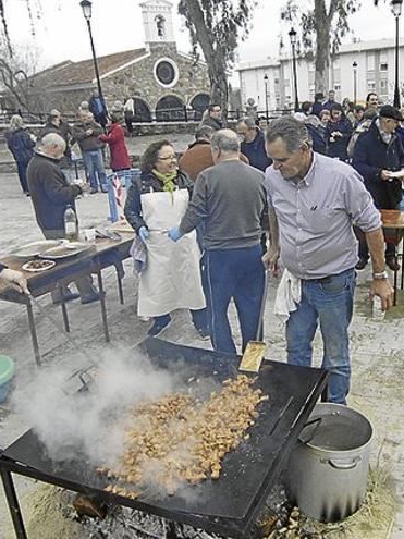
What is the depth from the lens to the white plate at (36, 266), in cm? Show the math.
Opposite edges: (21, 266), (54, 266)
Actual size across the line of sight ≈ 26.6 cm
Size in pixels = 54 - 21 = 33 px
Focal length ≈ 520 px
Depth = focal length * actual size / size in pixels = 520 * 26.6 / 33 = 419.2 cm
